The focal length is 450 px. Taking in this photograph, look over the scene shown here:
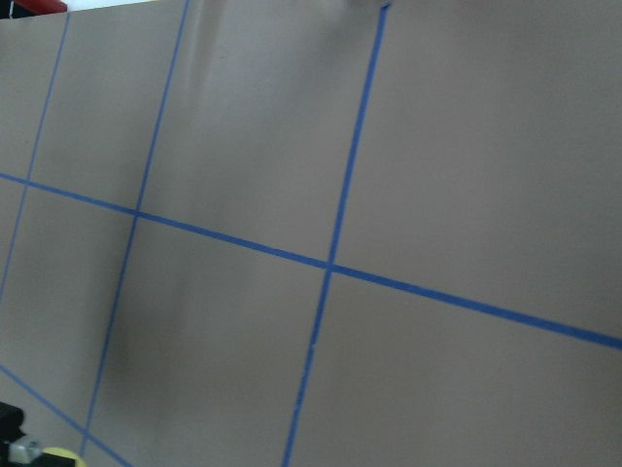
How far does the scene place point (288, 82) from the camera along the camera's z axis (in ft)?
2.12

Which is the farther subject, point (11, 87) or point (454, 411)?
point (11, 87)

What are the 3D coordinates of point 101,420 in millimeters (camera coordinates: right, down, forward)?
(-358, 322, 764)

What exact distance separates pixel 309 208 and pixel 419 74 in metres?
0.21

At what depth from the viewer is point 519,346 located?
0.45m

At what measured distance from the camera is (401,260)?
0.52m

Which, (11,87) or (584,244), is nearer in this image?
(584,244)

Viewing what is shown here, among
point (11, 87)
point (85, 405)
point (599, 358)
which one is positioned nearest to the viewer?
point (599, 358)

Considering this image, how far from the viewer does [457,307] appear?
484mm

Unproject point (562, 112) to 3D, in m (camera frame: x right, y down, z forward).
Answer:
(0.256, -0.122, 0.457)

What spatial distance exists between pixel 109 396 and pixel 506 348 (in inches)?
25.31

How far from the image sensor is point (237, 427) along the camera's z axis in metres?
0.61

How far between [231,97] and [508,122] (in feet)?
1.36

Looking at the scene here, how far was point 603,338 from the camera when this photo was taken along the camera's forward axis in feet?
1.35

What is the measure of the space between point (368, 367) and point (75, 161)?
2.413 feet

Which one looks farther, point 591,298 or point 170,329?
point 170,329

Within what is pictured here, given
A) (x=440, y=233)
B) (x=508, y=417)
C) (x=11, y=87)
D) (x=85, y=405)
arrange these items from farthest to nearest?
(x=11, y=87) → (x=85, y=405) → (x=440, y=233) → (x=508, y=417)

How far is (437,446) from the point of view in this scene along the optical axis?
475mm

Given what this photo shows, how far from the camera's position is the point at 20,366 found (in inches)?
36.17

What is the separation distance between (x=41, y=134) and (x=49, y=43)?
22.3 cm

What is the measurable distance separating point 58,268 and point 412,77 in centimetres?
76.1

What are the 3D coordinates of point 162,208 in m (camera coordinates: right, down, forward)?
(-0.249, -0.039, 0.753)

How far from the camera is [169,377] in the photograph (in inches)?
27.24
